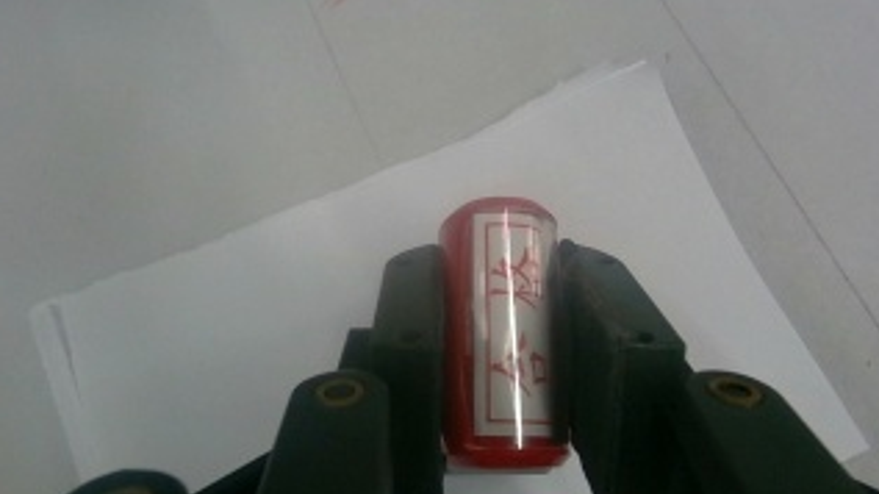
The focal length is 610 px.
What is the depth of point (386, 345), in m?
0.08
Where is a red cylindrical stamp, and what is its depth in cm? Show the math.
Location: (497, 237)
Opposite edges: (502, 198), (506, 467)
Apparent size = sqrt((506 - 502)**2 + (467 - 198)**2) = 269 px
Physical size ~ 4.1 cm
Depth = focal length * physical size / apparent size = 610 * 4.1 / 269 = 9.3 cm
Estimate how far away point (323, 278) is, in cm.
14.0
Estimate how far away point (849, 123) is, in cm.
15.7
